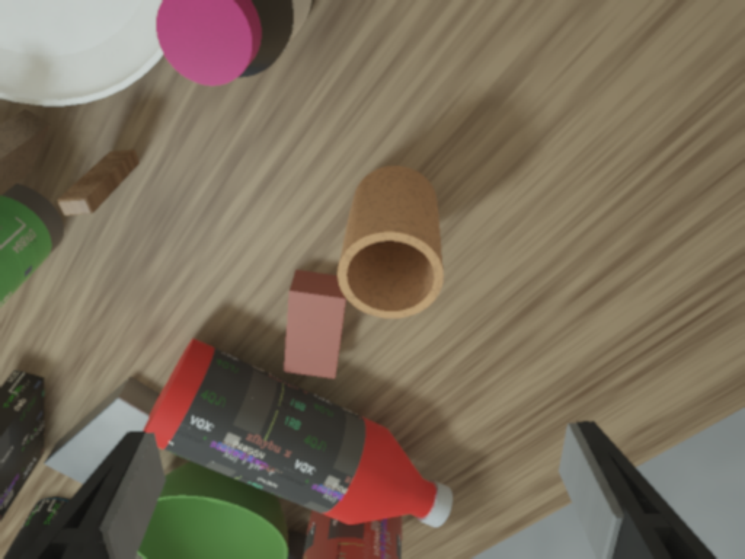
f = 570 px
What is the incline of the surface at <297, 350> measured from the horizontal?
0°
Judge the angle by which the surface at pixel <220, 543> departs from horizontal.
62°
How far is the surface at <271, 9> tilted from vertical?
23°
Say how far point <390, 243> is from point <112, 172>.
15cm
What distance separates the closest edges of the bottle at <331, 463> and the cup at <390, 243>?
12cm
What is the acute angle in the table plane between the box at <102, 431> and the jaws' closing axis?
45°
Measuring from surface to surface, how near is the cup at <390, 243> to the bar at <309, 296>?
3cm
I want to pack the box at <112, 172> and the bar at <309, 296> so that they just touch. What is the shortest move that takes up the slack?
10cm
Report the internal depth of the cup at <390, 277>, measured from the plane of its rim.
7cm
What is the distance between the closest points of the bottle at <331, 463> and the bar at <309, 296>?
1cm
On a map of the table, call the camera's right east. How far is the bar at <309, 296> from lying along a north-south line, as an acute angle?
3°
